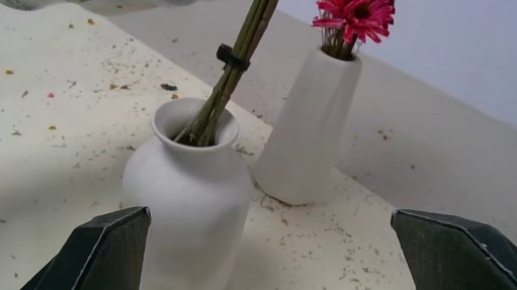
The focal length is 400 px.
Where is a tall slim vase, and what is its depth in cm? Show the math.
Position in the image: (293, 165)
Opposite edges: (280, 200), (339, 60)
Span in the image = sqrt((339 - 280)^2 + (200 - 60)^2) = 152 px
Physical span ≈ 14.0 cm
Depth = focal length * physical span / span in the image = 400 * 14.0 / 152 = 36.8 cm
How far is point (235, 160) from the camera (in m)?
0.22
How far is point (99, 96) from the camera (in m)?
0.47
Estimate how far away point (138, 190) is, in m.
0.23
